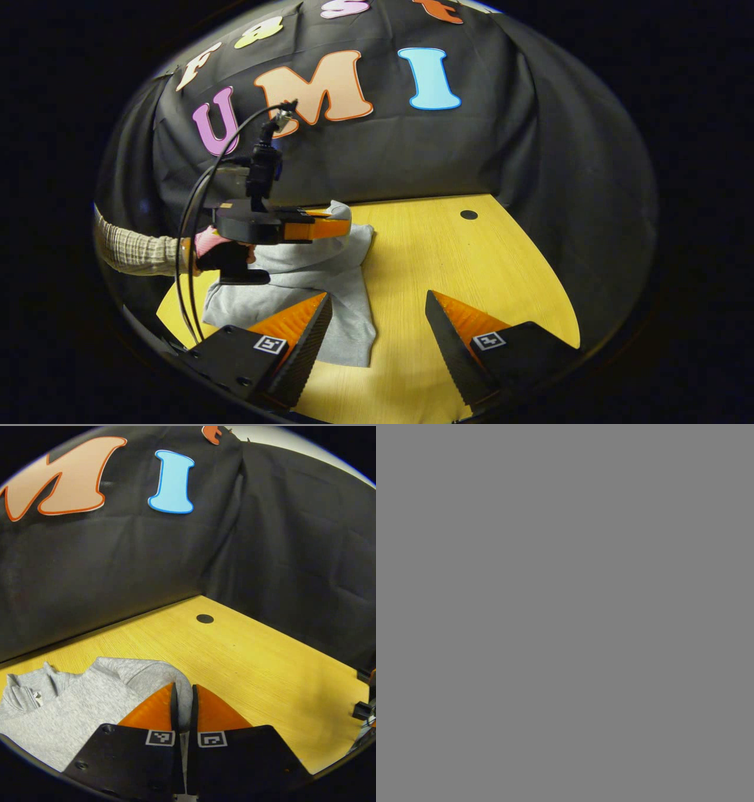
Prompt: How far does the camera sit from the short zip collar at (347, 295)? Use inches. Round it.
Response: 12 inches

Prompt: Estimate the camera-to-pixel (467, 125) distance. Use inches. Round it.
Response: 20 inches

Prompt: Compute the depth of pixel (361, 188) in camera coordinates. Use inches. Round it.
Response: 26 inches

